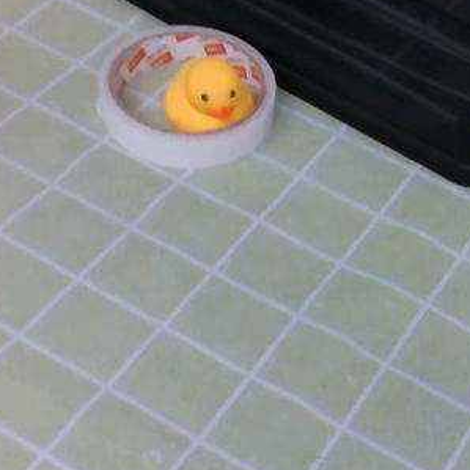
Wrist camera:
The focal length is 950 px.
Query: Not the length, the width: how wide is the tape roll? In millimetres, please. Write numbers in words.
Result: Ninety-three millimetres
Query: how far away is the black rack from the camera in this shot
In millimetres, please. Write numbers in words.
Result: Five hundred eighty millimetres
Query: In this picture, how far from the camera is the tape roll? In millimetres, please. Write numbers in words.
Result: Four hundred ninety-five millimetres
